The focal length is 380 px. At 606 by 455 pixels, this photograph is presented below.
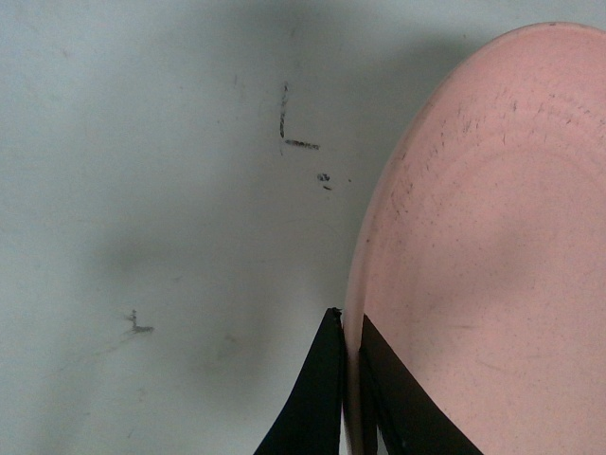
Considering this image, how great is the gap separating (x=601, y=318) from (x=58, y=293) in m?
0.230

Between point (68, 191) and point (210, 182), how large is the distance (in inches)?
2.24

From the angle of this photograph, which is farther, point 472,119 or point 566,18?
point 566,18

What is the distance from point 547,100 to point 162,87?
0.536 ft

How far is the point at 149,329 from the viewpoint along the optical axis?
15.4cm

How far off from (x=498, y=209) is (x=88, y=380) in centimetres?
17.4

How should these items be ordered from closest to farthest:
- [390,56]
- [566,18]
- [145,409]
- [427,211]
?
[427,211]
[145,409]
[390,56]
[566,18]

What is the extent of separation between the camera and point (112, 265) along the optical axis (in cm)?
15.4

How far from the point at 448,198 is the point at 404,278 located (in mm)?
34

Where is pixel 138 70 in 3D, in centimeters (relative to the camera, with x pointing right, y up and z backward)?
(-7.2, 7.1, -16.5)

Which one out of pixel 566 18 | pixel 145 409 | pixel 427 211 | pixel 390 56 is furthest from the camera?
pixel 566 18

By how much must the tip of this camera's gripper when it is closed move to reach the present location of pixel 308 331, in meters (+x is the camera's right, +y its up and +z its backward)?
(-0.006, -0.022, -0.067)

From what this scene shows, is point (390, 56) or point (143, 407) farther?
point (390, 56)

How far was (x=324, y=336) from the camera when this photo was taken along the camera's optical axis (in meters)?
0.085

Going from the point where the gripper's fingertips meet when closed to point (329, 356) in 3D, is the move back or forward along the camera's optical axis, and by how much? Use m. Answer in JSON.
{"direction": "back", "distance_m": 0.022}

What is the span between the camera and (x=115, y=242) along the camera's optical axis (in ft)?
0.508

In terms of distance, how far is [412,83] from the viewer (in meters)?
0.194

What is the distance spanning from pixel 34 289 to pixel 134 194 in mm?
53

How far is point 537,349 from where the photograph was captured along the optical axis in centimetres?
14.9

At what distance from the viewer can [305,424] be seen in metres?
0.063

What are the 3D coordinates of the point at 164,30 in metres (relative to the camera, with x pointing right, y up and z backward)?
(-0.063, 0.091, -0.169)

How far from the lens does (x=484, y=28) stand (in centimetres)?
20.9

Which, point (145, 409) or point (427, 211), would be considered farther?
point (145, 409)

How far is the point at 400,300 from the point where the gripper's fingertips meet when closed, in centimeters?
3.2

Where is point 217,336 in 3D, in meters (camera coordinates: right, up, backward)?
(-0.036, -0.044, -0.160)

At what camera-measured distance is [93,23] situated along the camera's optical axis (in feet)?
0.534

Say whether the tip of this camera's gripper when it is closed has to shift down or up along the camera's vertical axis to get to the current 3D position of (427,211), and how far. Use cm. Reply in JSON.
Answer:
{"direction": "up", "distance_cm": 2.9}
